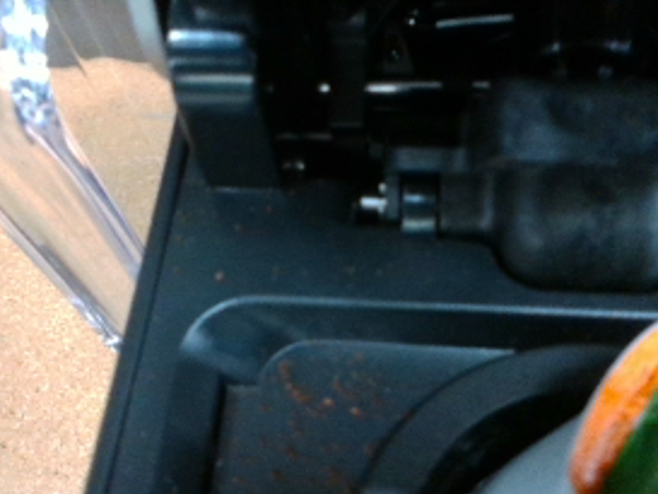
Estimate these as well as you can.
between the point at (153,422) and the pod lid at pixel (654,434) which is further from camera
The point at (153,422).
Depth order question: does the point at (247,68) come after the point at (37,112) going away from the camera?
No.
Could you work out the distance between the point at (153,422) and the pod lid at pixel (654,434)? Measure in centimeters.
Roughly 5.6 centimetres.
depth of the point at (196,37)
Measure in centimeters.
Roughly 8.8 centimetres.
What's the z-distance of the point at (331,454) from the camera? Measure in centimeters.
Roughly 9.4 centimetres.
